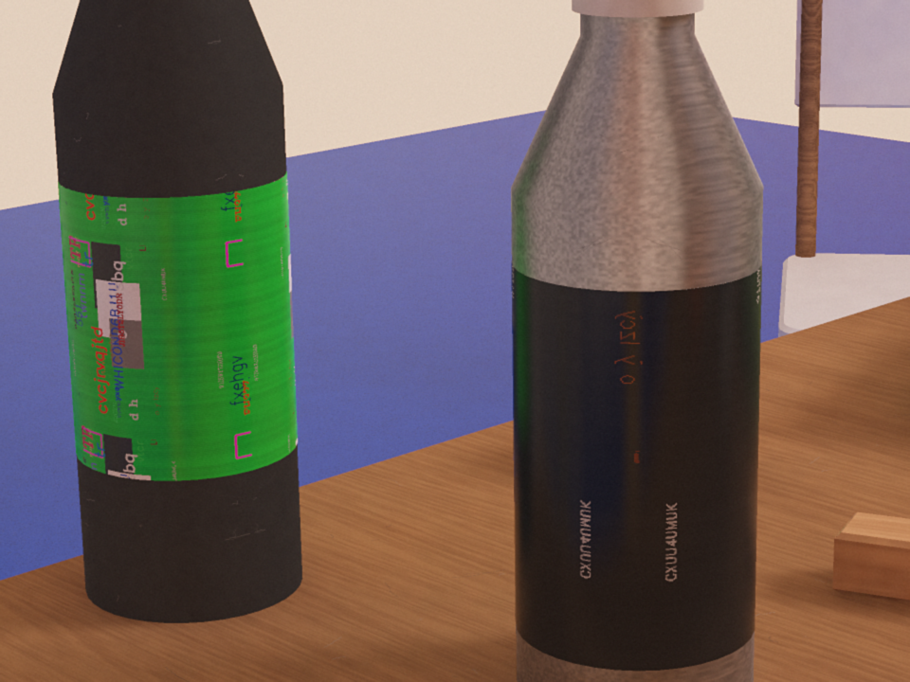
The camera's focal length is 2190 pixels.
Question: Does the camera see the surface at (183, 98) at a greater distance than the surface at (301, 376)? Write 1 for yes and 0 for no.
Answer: 0

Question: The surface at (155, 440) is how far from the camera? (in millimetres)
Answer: roughly 568 mm

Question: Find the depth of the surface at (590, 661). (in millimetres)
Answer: roughly 513 mm

